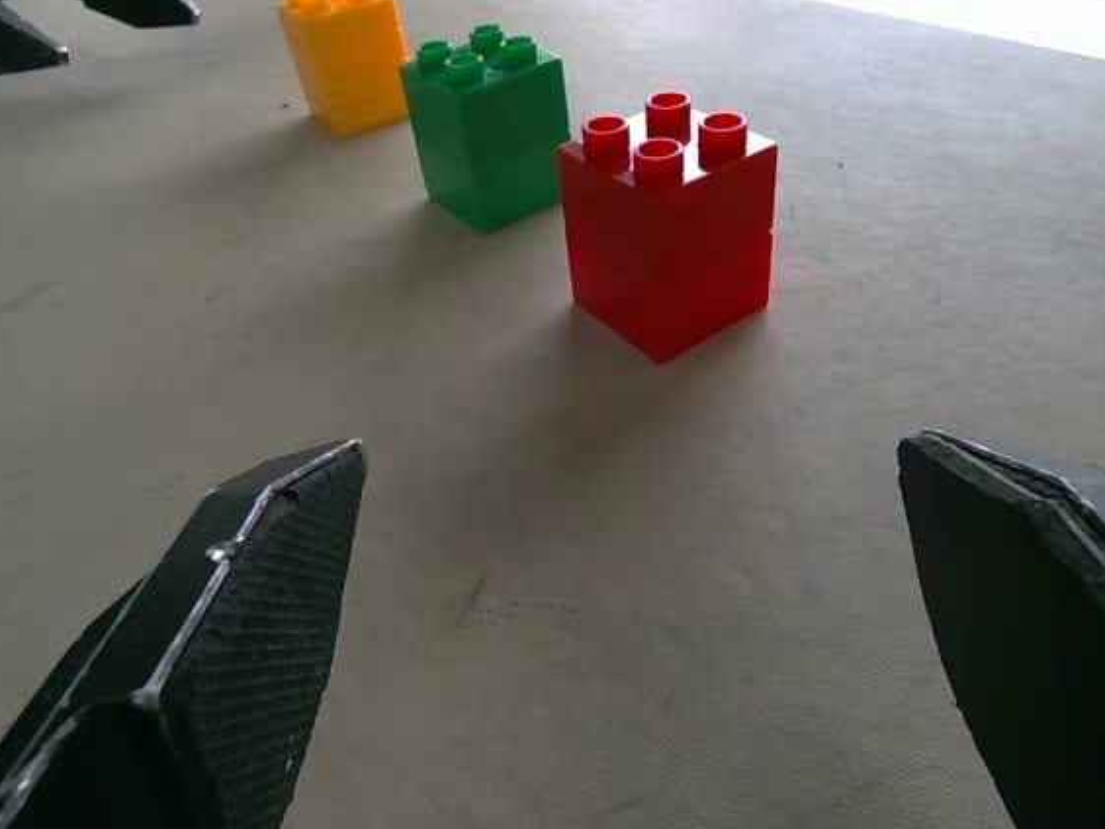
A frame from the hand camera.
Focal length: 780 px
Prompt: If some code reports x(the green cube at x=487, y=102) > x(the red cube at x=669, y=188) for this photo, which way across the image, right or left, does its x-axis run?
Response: left

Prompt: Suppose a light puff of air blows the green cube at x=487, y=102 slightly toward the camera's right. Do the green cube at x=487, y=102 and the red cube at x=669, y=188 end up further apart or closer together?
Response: closer together

